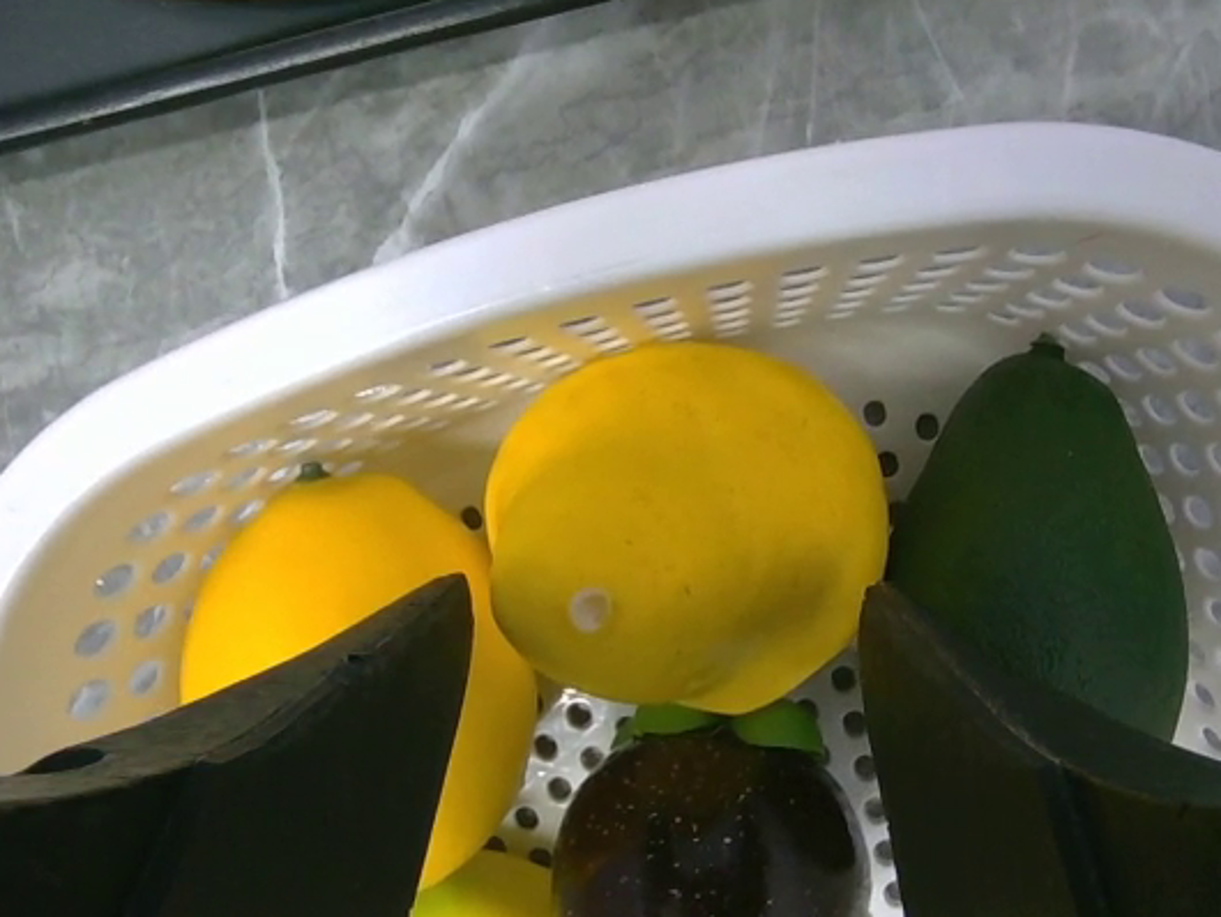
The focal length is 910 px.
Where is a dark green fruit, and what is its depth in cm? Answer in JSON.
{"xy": [1033, 542], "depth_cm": 16.1}
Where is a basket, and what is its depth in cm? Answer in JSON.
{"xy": [906, 254], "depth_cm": 13.2}
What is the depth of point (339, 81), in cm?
19.9
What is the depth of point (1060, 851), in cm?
6.5
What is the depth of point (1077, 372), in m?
0.173
